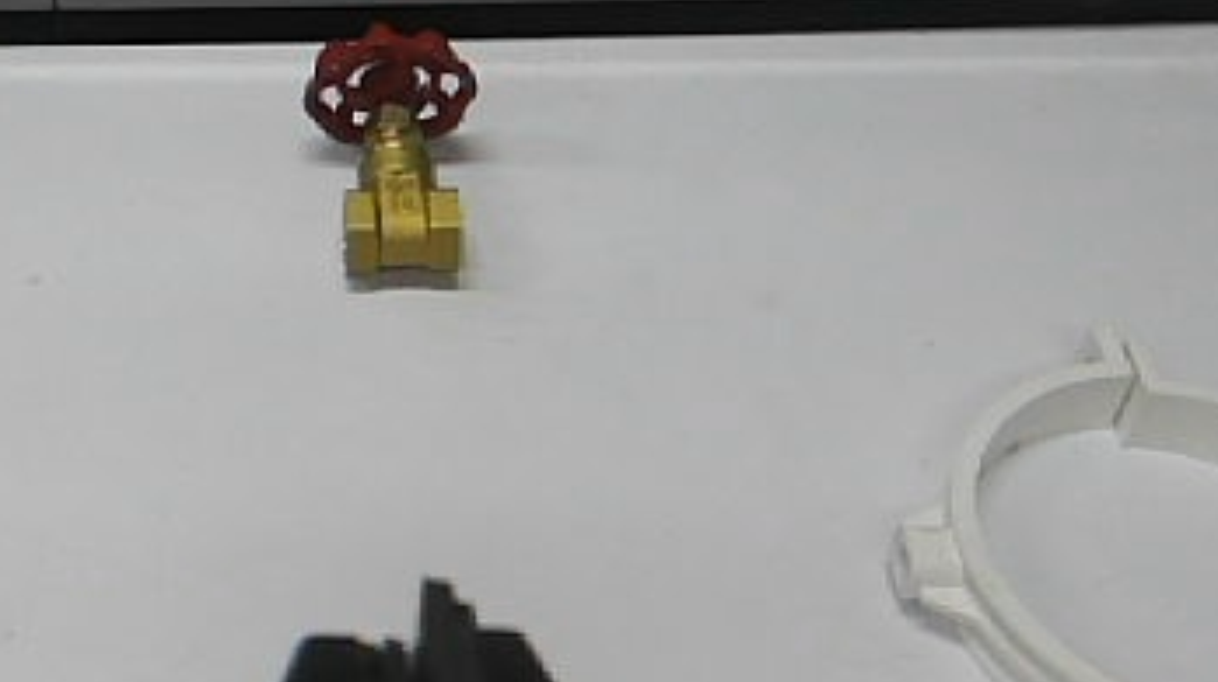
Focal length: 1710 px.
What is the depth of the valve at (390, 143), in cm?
51.7
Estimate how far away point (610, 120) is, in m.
0.56
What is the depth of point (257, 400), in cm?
46.3
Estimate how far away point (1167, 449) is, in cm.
46.0
